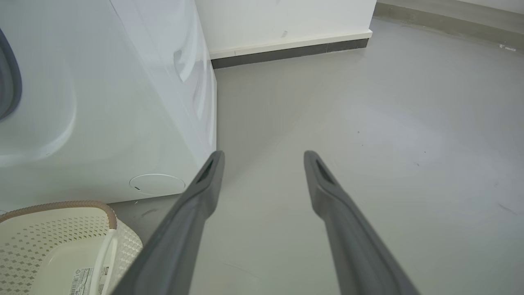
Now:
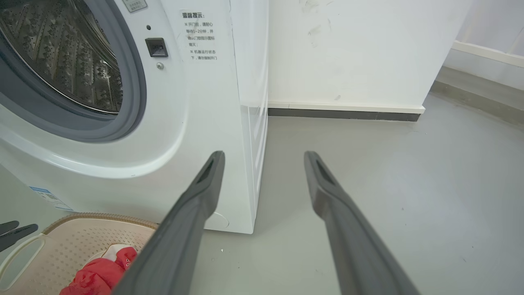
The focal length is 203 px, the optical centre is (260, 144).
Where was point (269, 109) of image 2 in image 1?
[213, 60]
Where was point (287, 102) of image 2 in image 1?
[231, 48]
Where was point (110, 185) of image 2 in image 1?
[31, 173]
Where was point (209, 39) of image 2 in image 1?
out of view
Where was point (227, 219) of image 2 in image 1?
[182, 180]
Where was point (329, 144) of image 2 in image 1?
[282, 86]
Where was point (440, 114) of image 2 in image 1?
[388, 37]
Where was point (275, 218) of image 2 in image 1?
[237, 170]
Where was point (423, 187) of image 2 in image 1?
[376, 109]
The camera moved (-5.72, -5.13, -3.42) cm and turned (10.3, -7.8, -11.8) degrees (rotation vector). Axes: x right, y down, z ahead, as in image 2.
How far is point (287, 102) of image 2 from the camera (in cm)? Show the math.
Match in image 1: (231, 48)
Lens distortion: small
With the camera's turn undone = (231, 48) rotated by (-10.3, 7.8, 11.8) degrees = (275, 89)
Disparity in y = 89 - 102 = -13 px
Pixels from centre = 89 - 144 = -55 px
Depth = (focal length * move down - pixels from centre * move ahead) / disparity = (203 * (-5.13) - (-55) * (-3.42)) / (-13) = (-1041.39 - 188.1) / (-13) = -1229.49 / (-13) = 94.6 cm
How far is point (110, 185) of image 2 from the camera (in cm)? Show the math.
Match in image 1: (31, 173)
Lens distortion: too large to triangulate
Depth by eye ~ 44.4 cm
